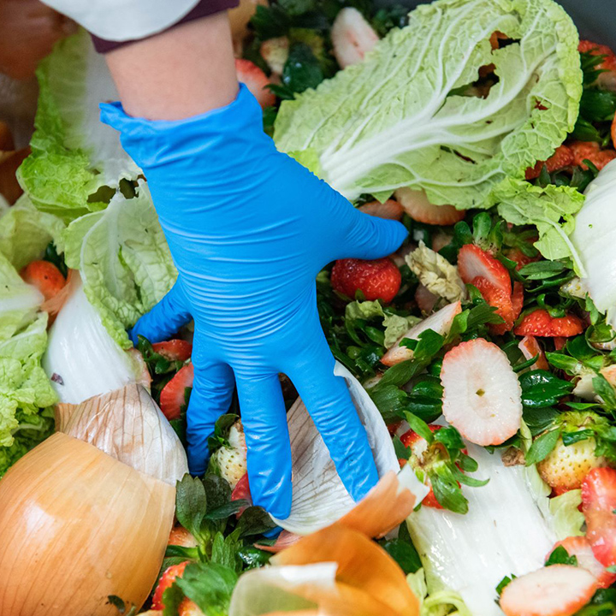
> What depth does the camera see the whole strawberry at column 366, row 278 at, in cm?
Approximately 59.5 cm
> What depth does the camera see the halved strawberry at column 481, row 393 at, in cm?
Approximately 54.1 cm
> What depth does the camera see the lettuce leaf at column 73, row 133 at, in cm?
Approximately 64.5 cm
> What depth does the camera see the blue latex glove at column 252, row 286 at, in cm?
Approximately 51.5 cm
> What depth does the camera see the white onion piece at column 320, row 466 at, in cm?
Approximately 56.5 cm
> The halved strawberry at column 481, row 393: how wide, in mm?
Approximately 40 mm
